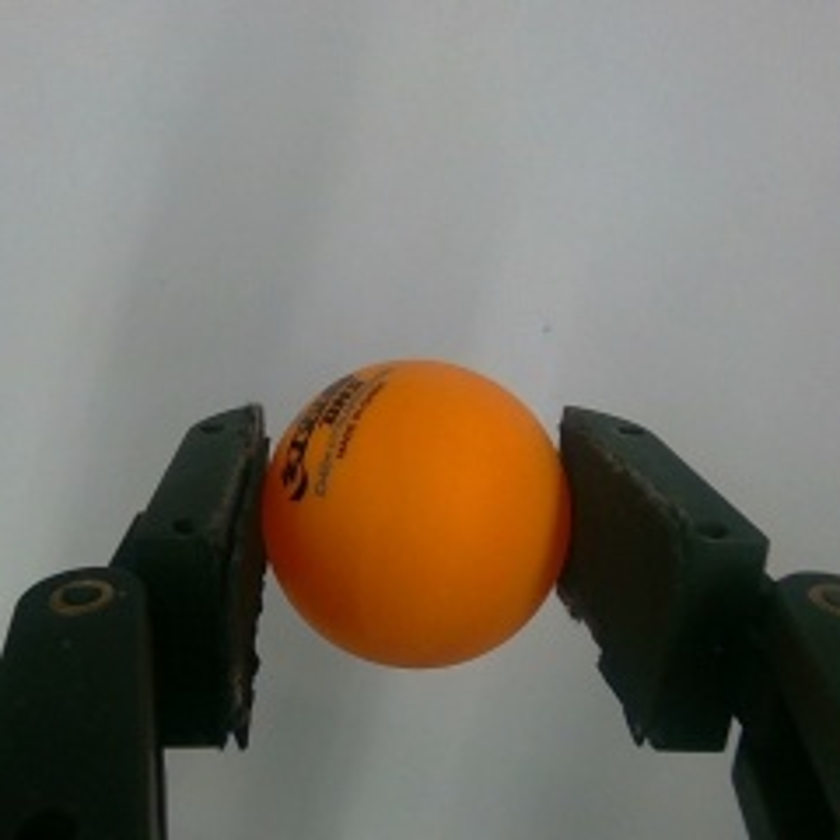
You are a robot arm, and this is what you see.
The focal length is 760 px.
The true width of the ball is 3.5 cm.
